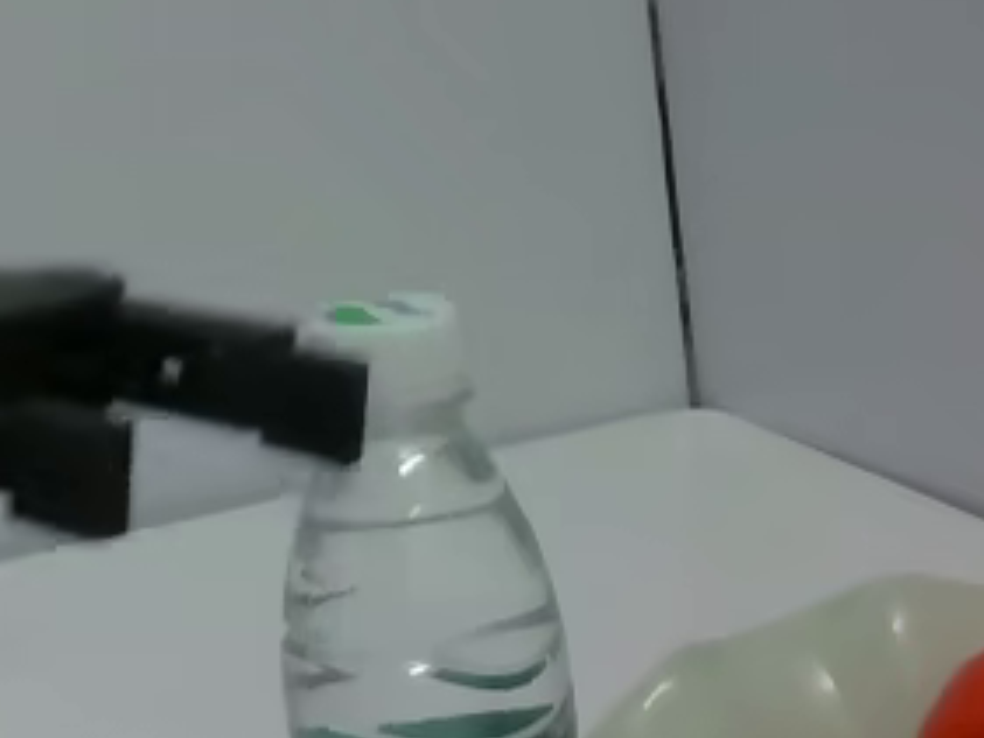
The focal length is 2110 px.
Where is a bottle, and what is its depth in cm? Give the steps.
Pixel: (425, 655)
Edges: (285, 687), (566, 651)
Span in pixels = sqrt((566 - 285)^2 + (687 - 651)^2) = 283 px
Actual span ≈ 5.9 cm
Depth = focal length * actual span / span in pixels = 2110 * 5.9 / 283 = 44.0 cm
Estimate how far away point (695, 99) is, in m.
0.93
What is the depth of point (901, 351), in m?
0.82
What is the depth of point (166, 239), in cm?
89.2
